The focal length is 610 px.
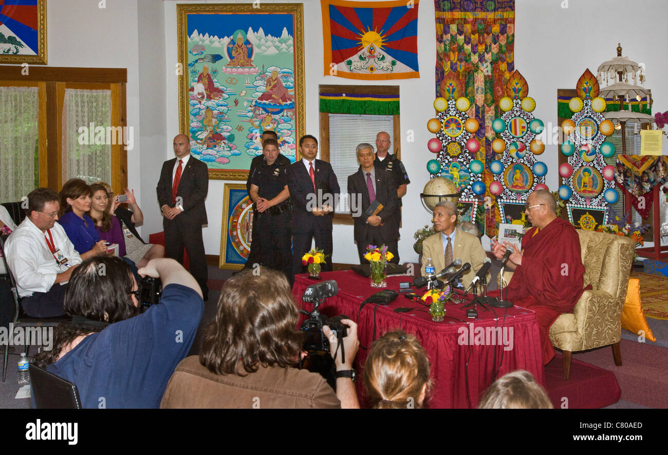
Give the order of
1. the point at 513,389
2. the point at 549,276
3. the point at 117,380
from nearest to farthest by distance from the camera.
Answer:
the point at 513,389
the point at 117,380
the point at 549,276

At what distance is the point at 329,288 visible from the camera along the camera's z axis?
8.75 feet

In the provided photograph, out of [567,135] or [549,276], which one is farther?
[567,135]

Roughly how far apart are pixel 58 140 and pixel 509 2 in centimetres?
585

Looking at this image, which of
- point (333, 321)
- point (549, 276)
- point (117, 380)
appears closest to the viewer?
point (117, 380)

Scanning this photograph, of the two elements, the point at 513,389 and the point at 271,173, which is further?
the point at 271,173

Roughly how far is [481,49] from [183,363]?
673cm

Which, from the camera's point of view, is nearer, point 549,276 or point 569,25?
point 549,276

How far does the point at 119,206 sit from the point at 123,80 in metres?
1.64

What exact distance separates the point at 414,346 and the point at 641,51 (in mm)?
7339

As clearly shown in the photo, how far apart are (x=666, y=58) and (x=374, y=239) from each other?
15.4 ft

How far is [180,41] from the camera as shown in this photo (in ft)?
26.1

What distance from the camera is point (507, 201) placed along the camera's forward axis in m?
7.67

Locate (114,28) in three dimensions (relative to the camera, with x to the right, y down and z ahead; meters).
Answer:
(-2.62, -2.39, 7.25)

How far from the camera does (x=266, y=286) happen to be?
1827mm

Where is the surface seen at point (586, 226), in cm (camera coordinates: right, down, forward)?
(309, -1, 741)

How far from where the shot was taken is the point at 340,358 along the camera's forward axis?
80.5 inches

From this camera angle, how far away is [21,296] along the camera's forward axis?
13.6 ft

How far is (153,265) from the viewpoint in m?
2.36

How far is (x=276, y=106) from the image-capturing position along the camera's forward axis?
7.89 metres

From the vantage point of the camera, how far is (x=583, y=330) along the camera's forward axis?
3973 mm

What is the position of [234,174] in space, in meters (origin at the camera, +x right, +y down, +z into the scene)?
(-1.32, -0.70, 8.01)
